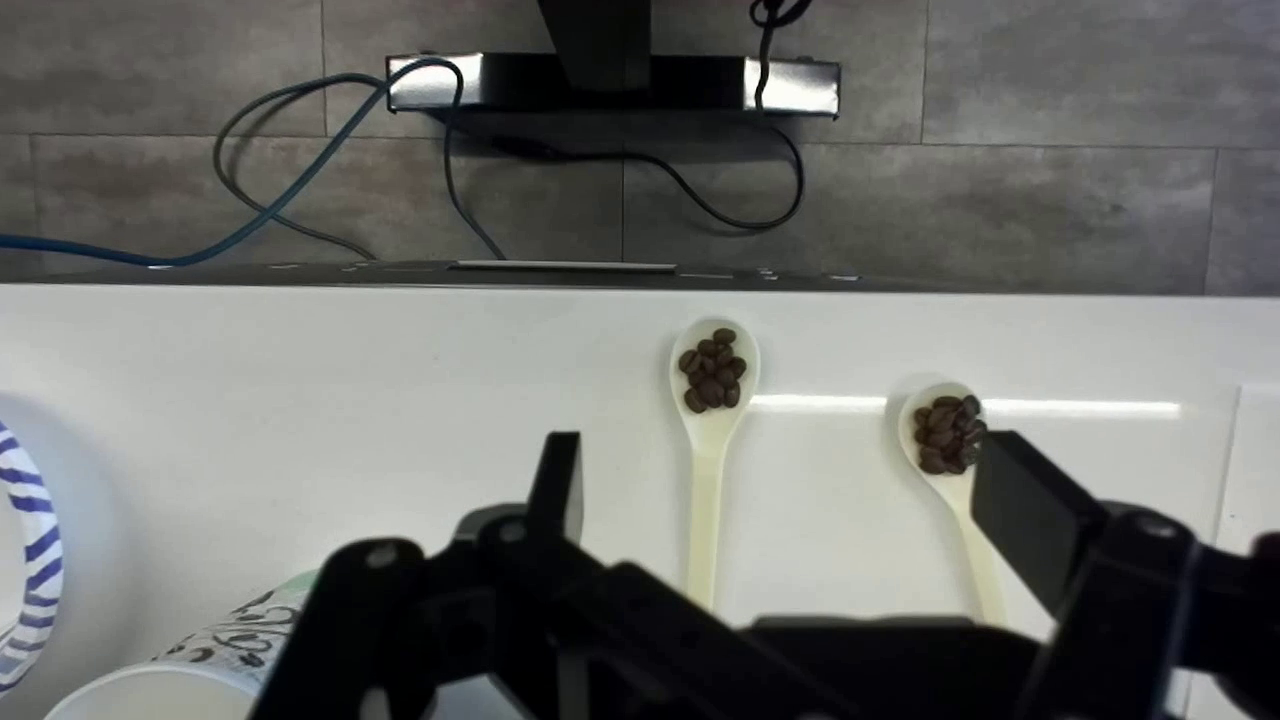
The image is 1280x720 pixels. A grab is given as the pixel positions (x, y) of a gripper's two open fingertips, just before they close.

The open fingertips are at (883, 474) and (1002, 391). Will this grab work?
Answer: Yes

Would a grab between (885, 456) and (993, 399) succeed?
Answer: Yes

